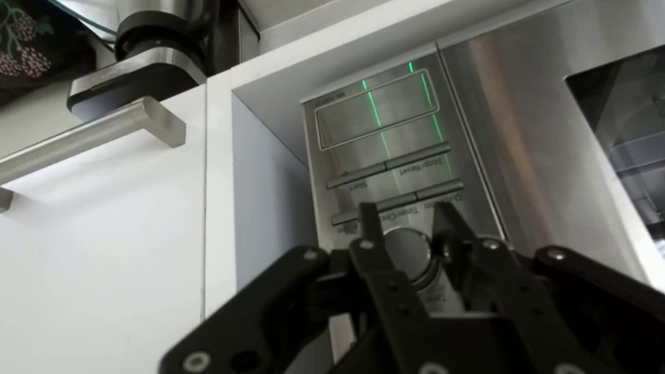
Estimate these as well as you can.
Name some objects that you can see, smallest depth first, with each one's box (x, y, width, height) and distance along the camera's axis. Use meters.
- stainless steel microwave: [303, 0, 362, 290]; 0.183 m
- white cabinet: [0, 86, 206, 288]; 0.243 m
- black silver kitchen appliance: [67, 0, 191, 121]; 0.474 m
- black floral fabric: [0, 0, 96, 105]; 0.942 m

